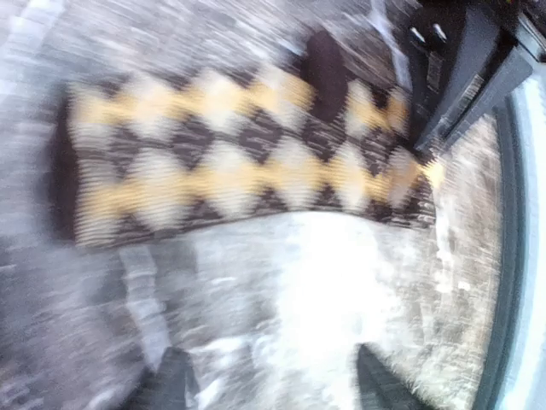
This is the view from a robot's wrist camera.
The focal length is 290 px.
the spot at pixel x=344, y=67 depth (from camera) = 14.5 cm
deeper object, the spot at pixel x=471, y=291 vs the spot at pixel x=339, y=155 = The spot at pixel x=471, y=291
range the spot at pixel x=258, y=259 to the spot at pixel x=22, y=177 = 11.9 cm
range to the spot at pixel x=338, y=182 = 13.4 cm
